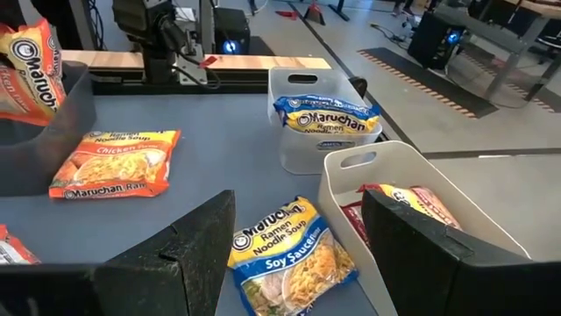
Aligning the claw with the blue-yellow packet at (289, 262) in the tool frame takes zero centimetres to the left and fourteen centimetres down.
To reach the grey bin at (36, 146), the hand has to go left.
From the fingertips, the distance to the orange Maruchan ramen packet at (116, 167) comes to thirty-one centimetres.
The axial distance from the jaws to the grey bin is nineteen centimetres.
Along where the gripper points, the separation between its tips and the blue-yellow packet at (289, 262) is thirteen centimetres.
